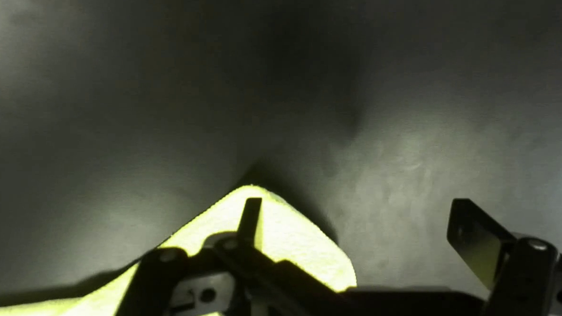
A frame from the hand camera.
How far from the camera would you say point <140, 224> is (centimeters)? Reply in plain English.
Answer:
From the viewpoint of this photo, point <140, 224> is 22 centimeters away.
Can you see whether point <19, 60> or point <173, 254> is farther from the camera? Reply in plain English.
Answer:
Seen from the camera, of point <19, 60> and point <173, 254> the further one is point <19, 60>.
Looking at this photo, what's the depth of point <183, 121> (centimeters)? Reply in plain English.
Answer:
Judging by eye, point <183, 121> is 20 centimeters from the camera.
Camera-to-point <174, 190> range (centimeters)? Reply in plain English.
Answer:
From the lens, point <174, 190> is about 22 centimeters away.
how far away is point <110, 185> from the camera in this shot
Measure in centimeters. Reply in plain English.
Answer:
From where the picture was taken, point <110, 185> is about 21 centimeters away.
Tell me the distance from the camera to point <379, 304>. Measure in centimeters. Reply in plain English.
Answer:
From where the picture was taken, point <379, 304> is about 9 centimeters away.
